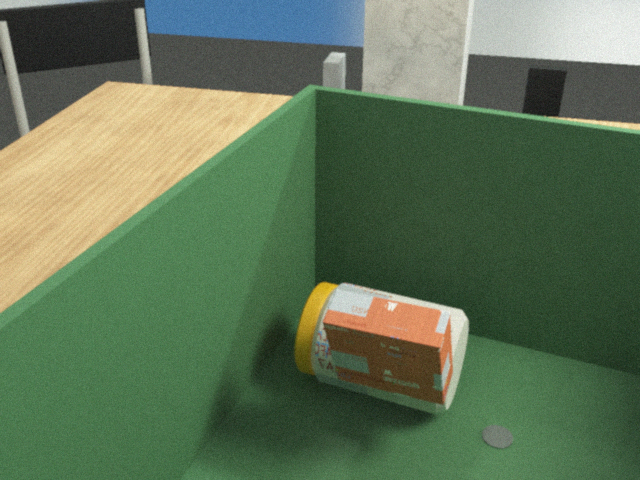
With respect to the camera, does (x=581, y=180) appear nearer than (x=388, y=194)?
Yes

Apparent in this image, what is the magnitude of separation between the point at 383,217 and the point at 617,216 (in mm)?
196

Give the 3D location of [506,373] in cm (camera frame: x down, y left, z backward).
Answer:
(11.7, -16.3, -62.3)

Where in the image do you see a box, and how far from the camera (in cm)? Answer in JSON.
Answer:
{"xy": [390, 345], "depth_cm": 47.3}

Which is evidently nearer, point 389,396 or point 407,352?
point 407,352

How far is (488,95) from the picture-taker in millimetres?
3930

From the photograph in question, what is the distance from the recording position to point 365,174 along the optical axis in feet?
2.075

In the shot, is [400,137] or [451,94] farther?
[451,94]

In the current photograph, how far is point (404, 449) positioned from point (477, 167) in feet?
0.767

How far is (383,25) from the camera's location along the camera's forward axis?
5.043 ft

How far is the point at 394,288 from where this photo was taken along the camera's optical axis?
0.679 m

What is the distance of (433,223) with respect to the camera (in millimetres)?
629

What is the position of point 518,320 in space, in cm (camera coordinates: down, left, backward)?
(7.3, -17.9, -64.2)

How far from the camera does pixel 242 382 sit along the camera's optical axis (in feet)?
1.941

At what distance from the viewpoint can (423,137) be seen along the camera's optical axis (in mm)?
595

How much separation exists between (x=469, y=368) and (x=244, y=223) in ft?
0.804

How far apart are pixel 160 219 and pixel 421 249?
290 mm

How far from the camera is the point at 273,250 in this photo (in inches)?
23.51
